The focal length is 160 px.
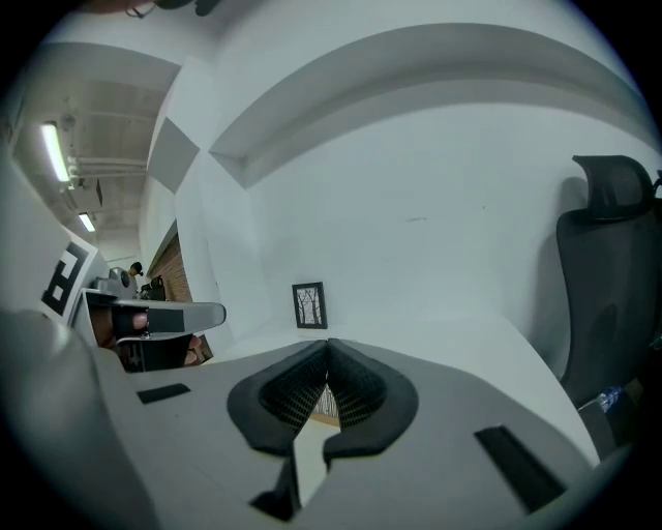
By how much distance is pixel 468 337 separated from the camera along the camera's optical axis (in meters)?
0.269

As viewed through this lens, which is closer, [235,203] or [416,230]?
[416,230]

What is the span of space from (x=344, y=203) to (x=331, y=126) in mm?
248

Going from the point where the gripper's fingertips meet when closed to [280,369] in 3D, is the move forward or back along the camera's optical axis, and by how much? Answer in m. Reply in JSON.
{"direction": "back", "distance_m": 0.042}

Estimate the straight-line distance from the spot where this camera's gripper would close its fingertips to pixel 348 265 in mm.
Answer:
345

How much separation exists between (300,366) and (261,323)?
0.579m

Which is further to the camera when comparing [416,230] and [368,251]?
[368,251]

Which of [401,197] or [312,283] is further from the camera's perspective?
[312,283]

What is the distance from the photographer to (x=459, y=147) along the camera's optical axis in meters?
0.264

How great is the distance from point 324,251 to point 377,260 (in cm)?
15.8

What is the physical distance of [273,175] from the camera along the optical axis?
0.499 m

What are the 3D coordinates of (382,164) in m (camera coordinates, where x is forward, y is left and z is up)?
(0.355, -0.132, 0.254)

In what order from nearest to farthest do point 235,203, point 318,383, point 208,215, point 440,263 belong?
point 318,383 → point 440,263 → point 208,215 → point 235,203

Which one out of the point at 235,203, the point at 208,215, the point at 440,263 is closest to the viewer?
the point at 440,263

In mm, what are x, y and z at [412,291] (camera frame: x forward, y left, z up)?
(380, -213, -76)

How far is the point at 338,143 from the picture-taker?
0.387 m

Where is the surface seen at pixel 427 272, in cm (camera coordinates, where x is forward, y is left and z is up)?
(35.7, -24.3, -2.6)

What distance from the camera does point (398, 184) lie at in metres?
0.350

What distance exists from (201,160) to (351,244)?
23.90 inches

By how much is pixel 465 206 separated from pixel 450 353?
33.2 centimetres

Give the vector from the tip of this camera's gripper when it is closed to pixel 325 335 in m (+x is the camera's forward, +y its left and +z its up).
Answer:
(0.336, 0.010, -0.167)

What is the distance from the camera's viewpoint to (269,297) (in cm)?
60.3

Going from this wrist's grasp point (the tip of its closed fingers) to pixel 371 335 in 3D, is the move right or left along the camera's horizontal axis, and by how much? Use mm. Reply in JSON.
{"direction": "right", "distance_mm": 117}

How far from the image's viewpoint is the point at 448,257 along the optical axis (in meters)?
0.330

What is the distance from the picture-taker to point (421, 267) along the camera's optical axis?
1.188 ft

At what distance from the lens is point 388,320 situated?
1.370ft

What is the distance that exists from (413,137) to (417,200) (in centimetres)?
16.9
